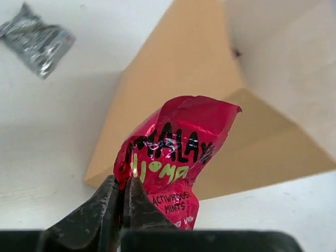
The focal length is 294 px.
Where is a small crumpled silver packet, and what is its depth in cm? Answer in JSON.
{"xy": [37, 37], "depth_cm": 41.6}
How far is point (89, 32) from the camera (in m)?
0.480
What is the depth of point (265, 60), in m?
0.354
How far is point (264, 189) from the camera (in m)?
0.563
